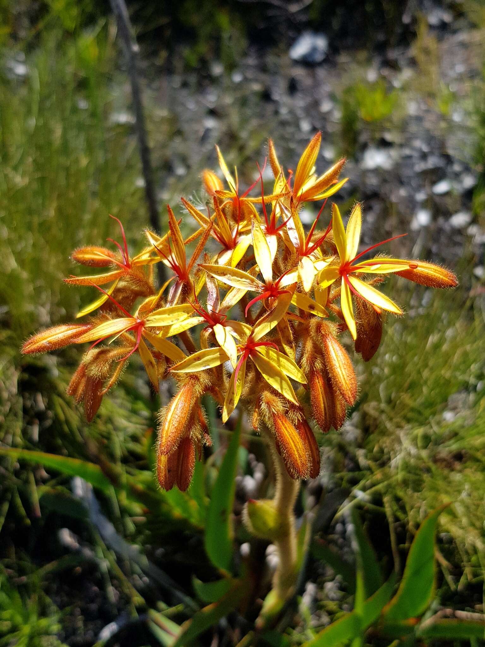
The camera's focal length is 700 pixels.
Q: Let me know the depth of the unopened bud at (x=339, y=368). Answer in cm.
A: approximately 17.5cm
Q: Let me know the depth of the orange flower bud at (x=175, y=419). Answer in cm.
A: approximately 17.5cm
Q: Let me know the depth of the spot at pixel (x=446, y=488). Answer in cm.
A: approximately 28.8cm
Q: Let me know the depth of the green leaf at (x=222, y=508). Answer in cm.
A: approximately 20.4cm
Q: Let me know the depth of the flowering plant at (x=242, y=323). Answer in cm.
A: approximately 18.3cm
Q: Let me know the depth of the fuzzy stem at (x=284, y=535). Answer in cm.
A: approximately 22.2cm
